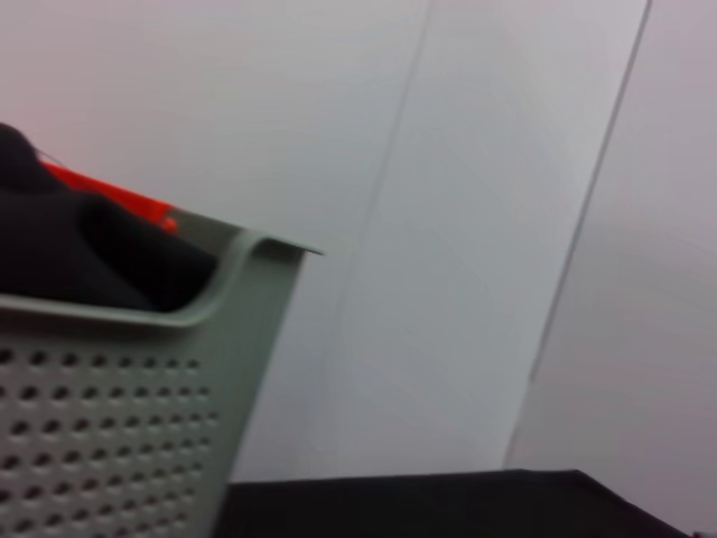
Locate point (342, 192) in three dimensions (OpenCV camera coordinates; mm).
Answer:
(-8, -73, 623)

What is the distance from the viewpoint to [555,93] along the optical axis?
32.34 inches

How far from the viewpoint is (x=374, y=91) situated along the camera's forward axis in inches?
24.49

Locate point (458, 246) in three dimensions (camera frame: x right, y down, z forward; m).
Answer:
(0.120, -0.029, 0.761)

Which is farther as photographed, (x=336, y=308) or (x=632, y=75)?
(x=632, y=75)

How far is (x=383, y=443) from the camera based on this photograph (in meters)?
0.748

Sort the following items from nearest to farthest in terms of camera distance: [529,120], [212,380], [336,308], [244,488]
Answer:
1. [212,380]
2. [244,488]
3. [336,308]
4. [529,120]

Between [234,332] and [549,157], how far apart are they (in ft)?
2.205

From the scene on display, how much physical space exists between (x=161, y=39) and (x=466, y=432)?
0.596m

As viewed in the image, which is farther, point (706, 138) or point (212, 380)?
point (706, 138)

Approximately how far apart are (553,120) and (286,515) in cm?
56.1

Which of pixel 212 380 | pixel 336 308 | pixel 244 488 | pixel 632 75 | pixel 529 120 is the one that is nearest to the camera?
pixel 212 380

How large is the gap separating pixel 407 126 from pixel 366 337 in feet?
0.704

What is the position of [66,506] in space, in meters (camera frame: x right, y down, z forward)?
(-0.087, 0.072, 0.212)

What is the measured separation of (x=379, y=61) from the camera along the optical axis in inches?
24.27

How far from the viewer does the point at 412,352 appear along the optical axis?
0.748m

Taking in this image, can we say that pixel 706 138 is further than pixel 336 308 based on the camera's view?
Yes

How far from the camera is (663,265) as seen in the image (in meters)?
0.864

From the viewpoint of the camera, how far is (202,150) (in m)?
0.511

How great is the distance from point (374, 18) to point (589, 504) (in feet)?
2.035

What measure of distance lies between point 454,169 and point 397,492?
0.336 m

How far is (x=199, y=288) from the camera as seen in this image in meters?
0.240

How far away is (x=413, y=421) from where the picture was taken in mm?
778
